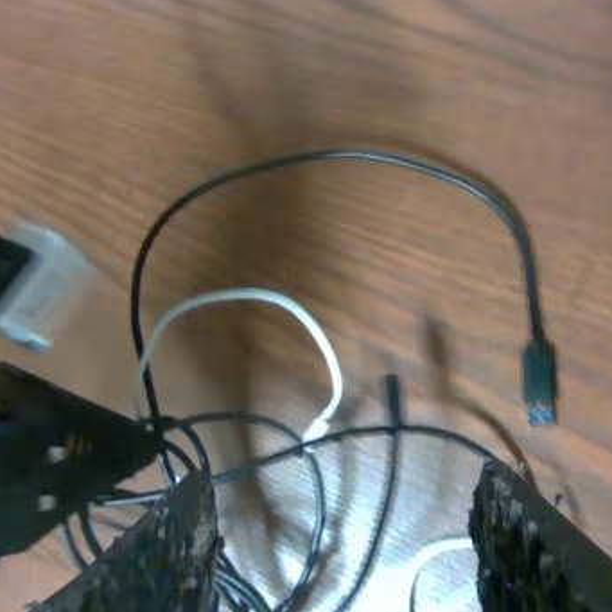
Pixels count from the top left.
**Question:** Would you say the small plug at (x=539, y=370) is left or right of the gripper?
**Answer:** Right.

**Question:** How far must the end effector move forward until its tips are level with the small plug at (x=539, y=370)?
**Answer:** 18.4cm.

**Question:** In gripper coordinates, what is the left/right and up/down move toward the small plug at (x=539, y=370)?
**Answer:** 10.1cm right; 7.6cm down.

